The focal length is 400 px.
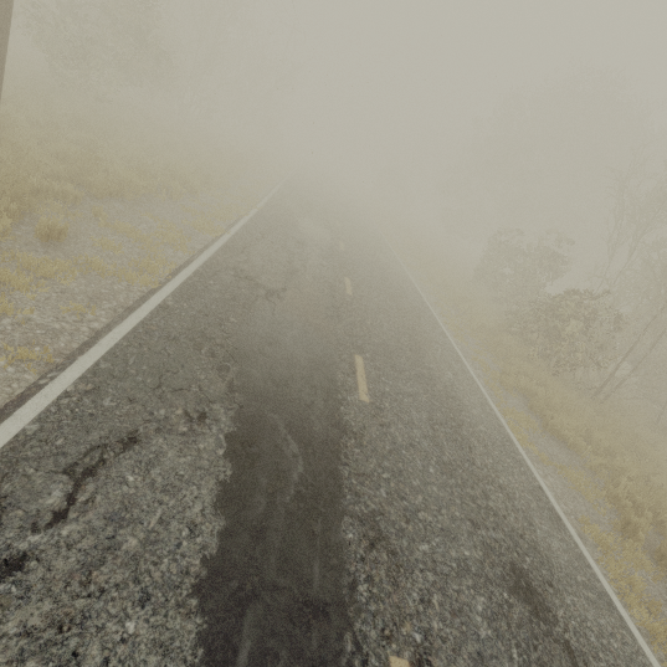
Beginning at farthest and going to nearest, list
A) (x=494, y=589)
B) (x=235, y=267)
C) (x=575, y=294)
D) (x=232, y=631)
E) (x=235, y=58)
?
(x=235, y=58), (x=575, y=294), (x=235, y=267), (x=494, y=589), (x=232, y=631)

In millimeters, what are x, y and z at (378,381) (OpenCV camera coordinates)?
(817, 848, 7226)

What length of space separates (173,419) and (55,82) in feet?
71.0

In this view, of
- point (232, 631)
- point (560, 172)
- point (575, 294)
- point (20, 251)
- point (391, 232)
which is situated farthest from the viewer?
point (560, 172)

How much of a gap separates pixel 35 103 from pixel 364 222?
17822mm

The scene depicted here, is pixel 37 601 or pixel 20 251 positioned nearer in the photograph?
pixel 37 601

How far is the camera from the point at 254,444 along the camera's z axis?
15.0 ft

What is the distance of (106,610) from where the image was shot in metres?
2.75

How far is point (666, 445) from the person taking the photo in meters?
12.5

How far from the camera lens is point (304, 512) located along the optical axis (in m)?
4.08

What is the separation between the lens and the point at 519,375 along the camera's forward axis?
1166 centimetres

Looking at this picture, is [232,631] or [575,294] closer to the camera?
[232,631]

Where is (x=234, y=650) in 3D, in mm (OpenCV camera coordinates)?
(-677, 2157, 2854)

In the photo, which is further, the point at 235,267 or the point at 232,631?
the point at 235,267

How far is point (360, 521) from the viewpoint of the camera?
14.1ft

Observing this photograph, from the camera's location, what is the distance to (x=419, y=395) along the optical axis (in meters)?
7.55

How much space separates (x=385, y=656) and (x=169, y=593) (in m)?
1.75

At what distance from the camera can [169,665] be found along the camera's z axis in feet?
8.68

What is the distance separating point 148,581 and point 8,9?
33.6 feet

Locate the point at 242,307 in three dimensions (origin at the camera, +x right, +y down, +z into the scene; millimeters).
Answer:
(-1676, -514, 7412)

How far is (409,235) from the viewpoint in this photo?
30.9 meters

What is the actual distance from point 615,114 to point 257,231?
1342 inches
